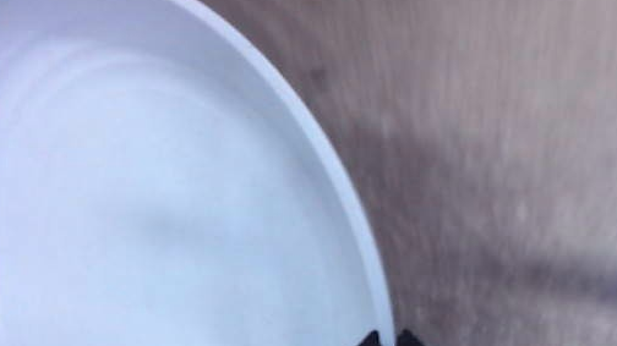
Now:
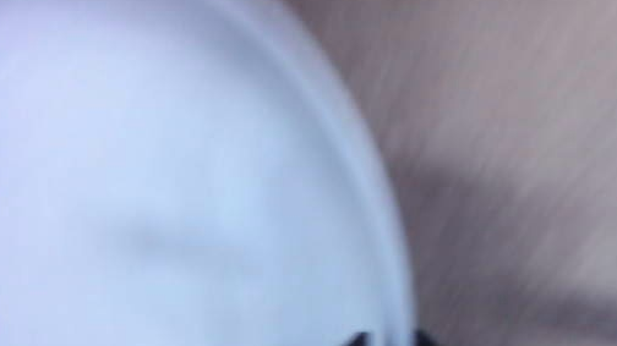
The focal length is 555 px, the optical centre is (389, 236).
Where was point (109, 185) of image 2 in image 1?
[126, 163]
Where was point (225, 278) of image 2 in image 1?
[231, 249]
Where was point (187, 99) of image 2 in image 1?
[198, 85]
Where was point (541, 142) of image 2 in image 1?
[516, 125]
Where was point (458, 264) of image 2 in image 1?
[442, 237]
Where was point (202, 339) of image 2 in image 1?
[209, 305]
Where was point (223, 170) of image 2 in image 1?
[230, 150]
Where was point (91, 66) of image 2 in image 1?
[111, 55]
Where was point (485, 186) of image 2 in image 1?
[466, 165]
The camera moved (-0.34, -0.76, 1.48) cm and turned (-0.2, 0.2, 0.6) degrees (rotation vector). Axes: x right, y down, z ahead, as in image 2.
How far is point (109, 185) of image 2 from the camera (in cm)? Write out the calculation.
Match in image 1: (126, 163)
Lens distortion: small
Without the rotation = (126, 163) rotated by (0.2, -0.2, -0.6) degrees = (123, 164)
Parallax in y = 164 - 185 = -21 px
Pixels from centre = 164 - 236 = -72 px
Depth = (focal length × move down - pixels from centre × move ahead) / parallax = (555 × (-0.76) - (-72) × 1.48) / (-21) = (-421.8 - (-106.56)) / (-21) = -315.24 / (-21) = 15.0 cm
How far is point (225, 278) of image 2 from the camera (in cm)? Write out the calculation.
Match in image 1: (231, 249)
Lens distortion: small
Without the rotation = (231, 249) rotated by (0.2, -0.2, -0.6) degrees = (229, 249)
Parallax in y = 249 - 278 = -29 px
Pixels from centre = 249 - 236 = 13 px
Depth = (focal length × move down - pixels from centre × move ahead) / parallax = (555 × (-0.76) - 13 × 1.48) / (-29) = (-421.8 - 19.24) / (-29) = -441.04 / (-29) = 15.2 cm
